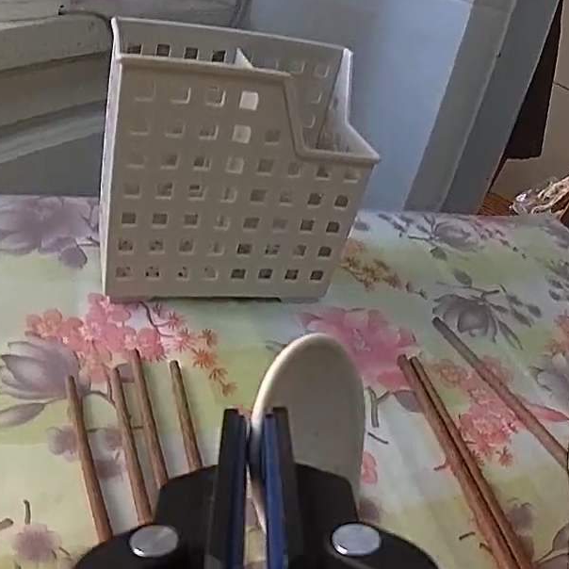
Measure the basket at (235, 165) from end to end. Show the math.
Real size ≈ 16.3 cm
Opposite edges: (231, 297), (249, 32)
Size in the image = √((249 - 231)² + (297 - 32)²) = 266 px
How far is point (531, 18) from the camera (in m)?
0.67
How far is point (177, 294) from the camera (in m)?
0.34
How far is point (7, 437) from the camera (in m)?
0.25
